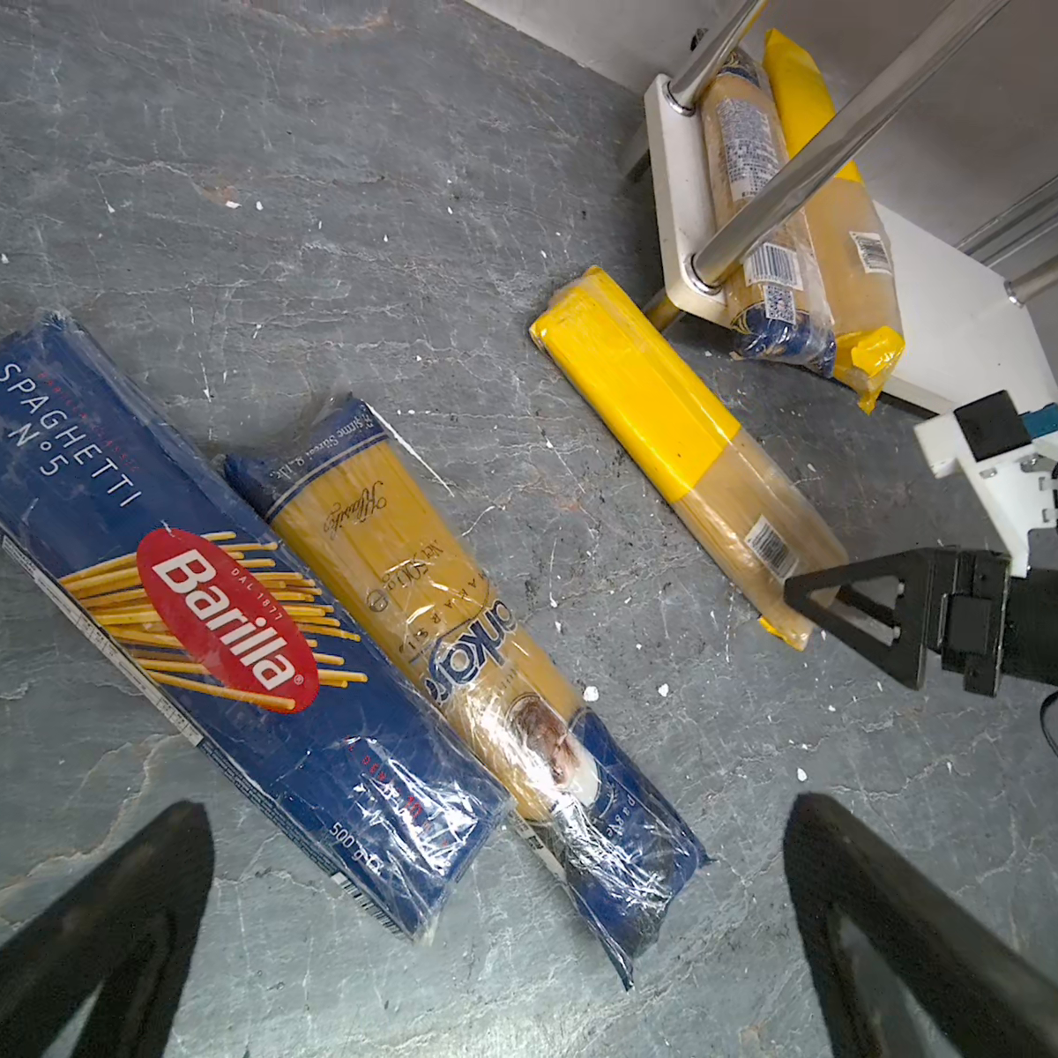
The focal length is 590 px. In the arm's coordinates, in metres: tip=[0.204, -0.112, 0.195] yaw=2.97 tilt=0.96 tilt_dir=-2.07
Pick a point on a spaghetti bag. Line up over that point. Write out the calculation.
Spaghetti bag: at (336, 494)
Going straight down, the gripper lands at: (327, 813)
Error right in the picture ≈ -0.009 m
Error up in the picture ≈ 0.120 m
Picture right, in the arm's axes = (cos(yaw), sin(yaw)) = (cos(2.97), sin(2.97)) = (-0.985, 0.171)
Picture up, in the arm's axes = (-sin(yaw), cos(yaw)) = (-0.171, -0.985)
Move = error right * picture right + error up * picture up = -0.009 * (-0.985, 0.171) + 0.120 * (-0.171, -0.985) = (-0.012, -0.120) m
New position = tip + move = (0.204, -0.112) + (-0.012, -0.120) = (0.192, -0.232) m
Distance to move = sqrt((-0.012)^2 + (-0.120)^2) = 0.121 m
Lined up to begin with (within 0.02 m)? 0.121 >= 0.02, so no
